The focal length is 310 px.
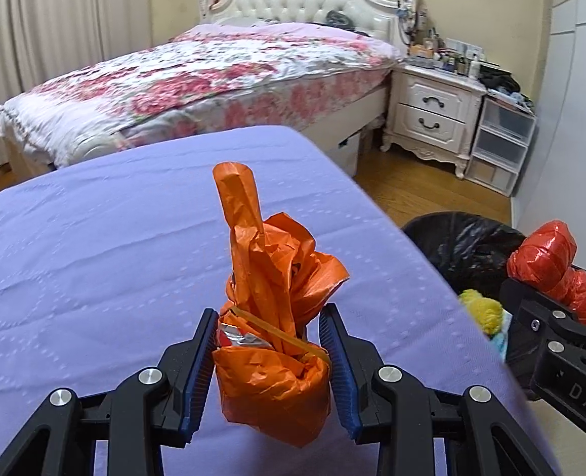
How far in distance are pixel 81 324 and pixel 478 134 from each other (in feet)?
6.07

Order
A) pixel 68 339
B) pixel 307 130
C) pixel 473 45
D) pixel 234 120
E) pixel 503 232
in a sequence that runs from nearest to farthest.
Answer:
pixel 68 339, pixel 503 232, pixel 234 120, pixel 307 130, pixel 473 45

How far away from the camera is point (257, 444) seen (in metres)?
0.12

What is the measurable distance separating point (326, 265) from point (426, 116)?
1729 mm

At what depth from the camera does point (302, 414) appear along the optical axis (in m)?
0.08

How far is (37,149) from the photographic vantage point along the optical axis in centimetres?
50.2

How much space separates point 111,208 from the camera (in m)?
0.26

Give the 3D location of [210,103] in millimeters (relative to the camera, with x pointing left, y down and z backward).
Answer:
(180, -301, -630)

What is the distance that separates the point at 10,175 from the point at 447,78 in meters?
3.10

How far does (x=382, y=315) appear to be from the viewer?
181 millimetres

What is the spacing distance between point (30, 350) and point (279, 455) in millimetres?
172

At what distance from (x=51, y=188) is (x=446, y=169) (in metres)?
1.88

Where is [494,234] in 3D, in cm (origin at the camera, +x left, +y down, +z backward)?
(-28.7, -0.5, -37.5)

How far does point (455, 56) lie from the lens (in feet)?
4.88

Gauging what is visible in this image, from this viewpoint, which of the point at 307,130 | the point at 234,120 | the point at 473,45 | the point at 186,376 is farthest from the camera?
the point at 473,45

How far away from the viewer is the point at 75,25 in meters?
1.69

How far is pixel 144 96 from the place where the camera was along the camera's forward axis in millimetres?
550

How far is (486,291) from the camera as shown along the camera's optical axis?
0.38 meters

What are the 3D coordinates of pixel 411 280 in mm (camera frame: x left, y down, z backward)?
(-82, 29, -202)

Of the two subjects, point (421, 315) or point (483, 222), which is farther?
point (483, 222)

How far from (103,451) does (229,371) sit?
103 millimetres

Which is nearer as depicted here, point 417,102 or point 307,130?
point 307,130

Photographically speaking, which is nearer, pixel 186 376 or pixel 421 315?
pixel 186 376
